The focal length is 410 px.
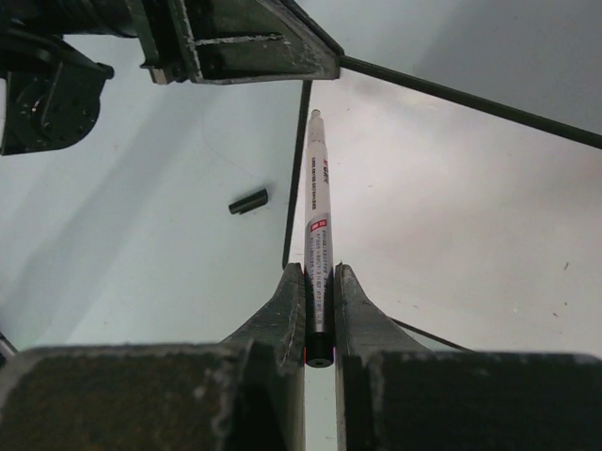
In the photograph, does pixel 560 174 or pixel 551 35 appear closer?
pixel 560 174

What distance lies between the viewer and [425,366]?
0.033 metres

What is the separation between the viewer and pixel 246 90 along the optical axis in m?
0.436

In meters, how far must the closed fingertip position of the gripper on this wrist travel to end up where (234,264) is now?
0.275

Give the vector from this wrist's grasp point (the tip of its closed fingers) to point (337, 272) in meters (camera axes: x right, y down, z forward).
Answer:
(0.003, -0.003, -0.022)

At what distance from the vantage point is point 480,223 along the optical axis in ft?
0.828

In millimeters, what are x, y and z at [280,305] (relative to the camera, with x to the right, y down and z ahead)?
(-5, 20, 99)

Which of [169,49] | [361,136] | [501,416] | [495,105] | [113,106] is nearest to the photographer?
[501,416]

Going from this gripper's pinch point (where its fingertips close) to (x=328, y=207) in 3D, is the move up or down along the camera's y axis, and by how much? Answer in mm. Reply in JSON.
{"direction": "up", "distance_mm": 25}

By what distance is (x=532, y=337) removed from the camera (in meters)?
0.294

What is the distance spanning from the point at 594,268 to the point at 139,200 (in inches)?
16.29

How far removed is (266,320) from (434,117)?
17.6 centimetres

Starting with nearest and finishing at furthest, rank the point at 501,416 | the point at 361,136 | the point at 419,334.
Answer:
the point at 501,416, the point at 361,136, the point at 419,334

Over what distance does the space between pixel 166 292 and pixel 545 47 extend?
1.473ft

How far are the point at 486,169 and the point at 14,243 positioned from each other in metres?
0.496

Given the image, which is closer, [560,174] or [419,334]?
[560,174]

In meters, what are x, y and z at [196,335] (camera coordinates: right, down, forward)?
(-0.105, 0.111, 0.411)

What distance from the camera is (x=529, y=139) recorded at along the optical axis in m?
0.207

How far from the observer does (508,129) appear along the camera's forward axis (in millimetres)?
208

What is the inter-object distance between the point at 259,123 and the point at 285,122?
2.8 centimetres

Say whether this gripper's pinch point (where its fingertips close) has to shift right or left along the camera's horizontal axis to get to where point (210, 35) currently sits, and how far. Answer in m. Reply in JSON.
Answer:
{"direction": "left", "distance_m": 0.058}

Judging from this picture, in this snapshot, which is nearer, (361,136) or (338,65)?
(338,65)

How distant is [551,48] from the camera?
0.376 meters

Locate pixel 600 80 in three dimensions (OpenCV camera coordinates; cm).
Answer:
(28.3, -13.7, 36.3)

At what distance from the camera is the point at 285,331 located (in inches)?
3.28

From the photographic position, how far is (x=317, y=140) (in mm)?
187

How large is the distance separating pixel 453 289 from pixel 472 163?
111 mm
